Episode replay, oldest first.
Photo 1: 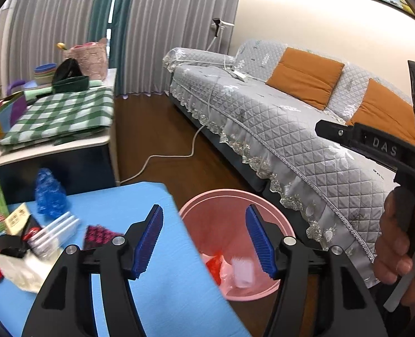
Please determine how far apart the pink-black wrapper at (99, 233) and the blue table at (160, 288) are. 10.7 centimeters
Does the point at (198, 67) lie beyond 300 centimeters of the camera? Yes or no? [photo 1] No
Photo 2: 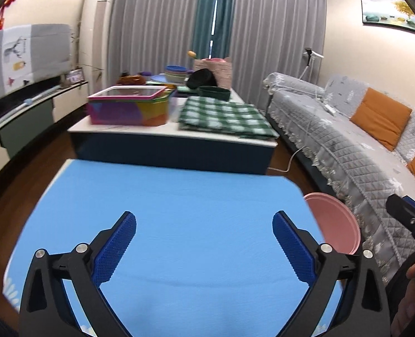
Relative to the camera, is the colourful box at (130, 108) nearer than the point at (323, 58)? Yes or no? Yes
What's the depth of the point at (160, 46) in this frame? 163.7 centimeters
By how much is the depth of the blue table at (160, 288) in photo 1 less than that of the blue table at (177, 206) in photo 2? 17.6 centimeters
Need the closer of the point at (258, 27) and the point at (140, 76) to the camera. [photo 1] The point at (258, 27)
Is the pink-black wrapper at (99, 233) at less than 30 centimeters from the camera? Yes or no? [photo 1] Yes
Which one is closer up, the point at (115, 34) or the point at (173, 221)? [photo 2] The point at (173, 221)
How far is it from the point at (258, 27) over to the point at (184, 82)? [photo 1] 115.3 centimeters
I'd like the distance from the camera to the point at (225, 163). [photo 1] 93.9 centimeters
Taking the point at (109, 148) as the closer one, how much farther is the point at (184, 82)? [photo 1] 90.2 centimeters
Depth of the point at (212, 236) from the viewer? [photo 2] 29.6 centimeters
